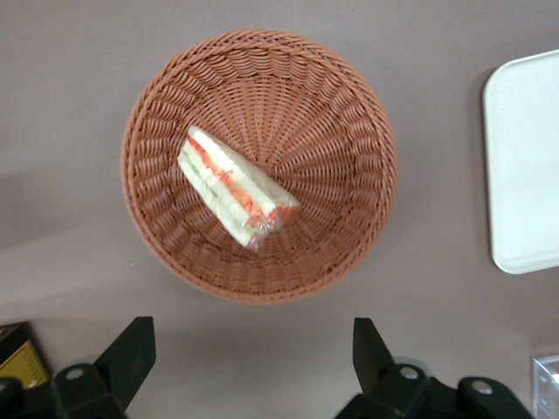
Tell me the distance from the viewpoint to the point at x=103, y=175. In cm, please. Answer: Roughly 41.0 cm.
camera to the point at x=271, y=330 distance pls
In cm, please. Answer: It's roughly 47.6 cm from the lens.
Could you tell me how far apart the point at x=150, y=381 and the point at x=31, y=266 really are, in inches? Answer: They're about 9.2 in apart.
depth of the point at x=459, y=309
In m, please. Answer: It's about 0.469 m away.
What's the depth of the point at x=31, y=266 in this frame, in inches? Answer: The camera is 17.5 in from the point at x=31, y=266.
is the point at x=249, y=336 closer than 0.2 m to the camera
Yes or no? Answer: No.
